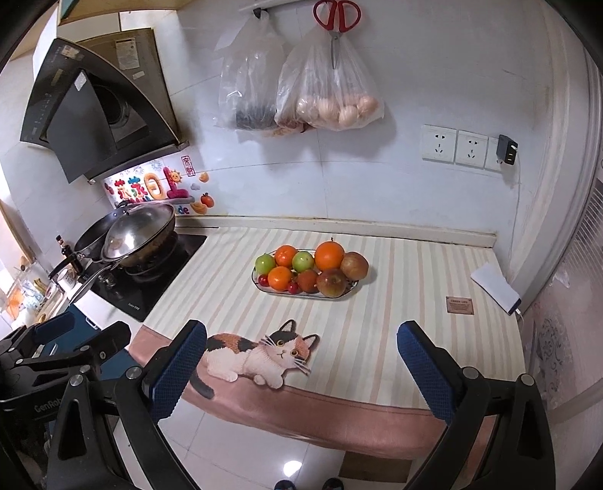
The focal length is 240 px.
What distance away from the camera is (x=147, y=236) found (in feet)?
2.042

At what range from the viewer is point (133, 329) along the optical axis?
54.4cm

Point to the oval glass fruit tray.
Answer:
[265, 288]

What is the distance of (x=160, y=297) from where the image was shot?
635 millimetres

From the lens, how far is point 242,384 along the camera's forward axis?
1.341ft

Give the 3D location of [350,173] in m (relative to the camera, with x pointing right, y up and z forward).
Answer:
(0.133, 0.193, 0.613)

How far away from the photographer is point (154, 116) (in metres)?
0.503

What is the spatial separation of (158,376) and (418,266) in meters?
0.632

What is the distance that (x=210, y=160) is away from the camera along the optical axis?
0.706 meters

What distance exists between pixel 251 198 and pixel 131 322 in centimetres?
56.7

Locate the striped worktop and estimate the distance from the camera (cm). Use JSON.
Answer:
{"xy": [398, 302], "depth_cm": 50.9}

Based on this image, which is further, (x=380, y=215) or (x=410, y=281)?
(x=380, y=215)

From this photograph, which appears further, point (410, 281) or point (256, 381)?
point (410, 281)

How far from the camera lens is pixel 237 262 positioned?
70.6cm

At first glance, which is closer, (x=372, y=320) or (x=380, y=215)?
(x=372, y=320)

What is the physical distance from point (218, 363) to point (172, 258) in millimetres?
484

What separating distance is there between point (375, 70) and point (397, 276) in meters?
0.506

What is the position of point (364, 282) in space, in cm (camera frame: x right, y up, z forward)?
(15.7, -9.4, 57.2)

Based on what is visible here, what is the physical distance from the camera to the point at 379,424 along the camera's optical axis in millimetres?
310
